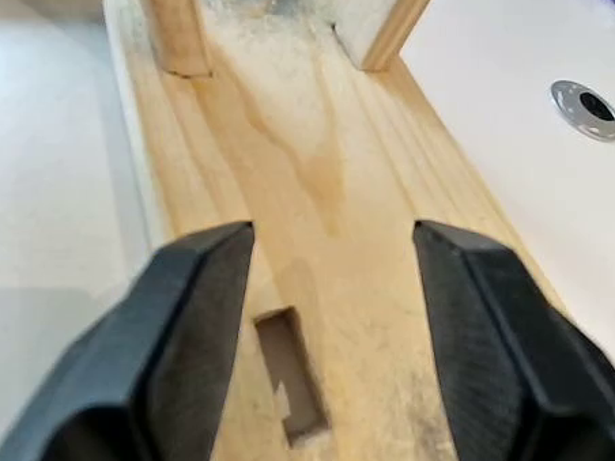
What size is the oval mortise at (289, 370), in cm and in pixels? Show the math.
Real span ≈ 3.6 cm
Edge pixels: (273, 313), (308, 435)
Span in the image = sqrt((308 - 273)^2 + (435 - 313)^2) = 127 px
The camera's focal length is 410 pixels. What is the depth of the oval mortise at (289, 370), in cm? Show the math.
Distance = focal length * real span / span in the image = 410 * 3.6 / 127 = 11.6 cm
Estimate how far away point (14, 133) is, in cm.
15.6
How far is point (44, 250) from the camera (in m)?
0.136
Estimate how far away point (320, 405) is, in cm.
11.9
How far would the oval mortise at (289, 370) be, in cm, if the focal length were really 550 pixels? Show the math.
Distance = focal length * real span / span in the image = 550 * 3.6 / 127 = 15.6 cm
